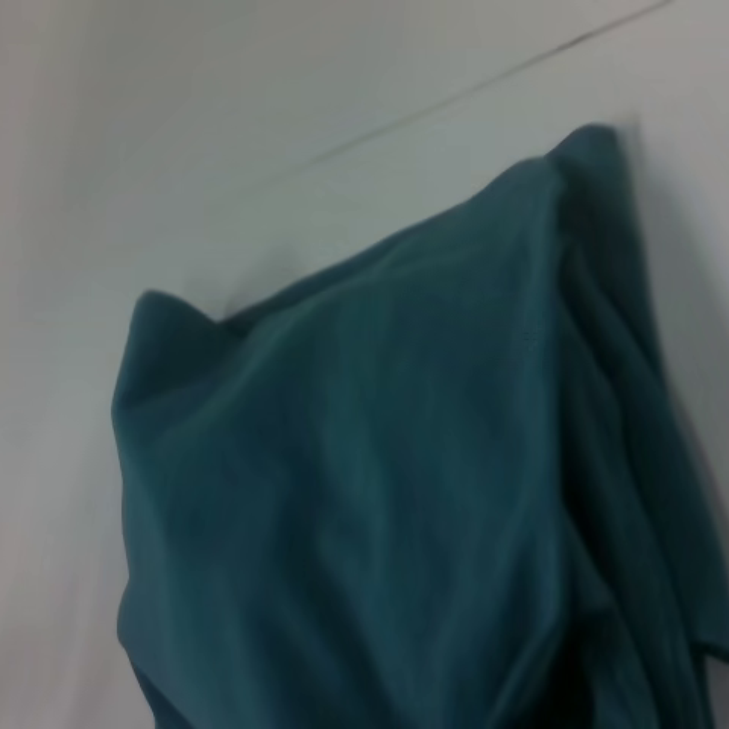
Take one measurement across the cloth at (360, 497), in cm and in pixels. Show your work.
True span ≈ 20.4 cm
Opposite edges: (127, 555), (674, 420)
Apparent span = √((674 − 127)² + (555 − 420)²) = 563 px
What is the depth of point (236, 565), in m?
0.306
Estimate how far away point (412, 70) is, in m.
0.437
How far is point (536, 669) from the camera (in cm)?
24.1
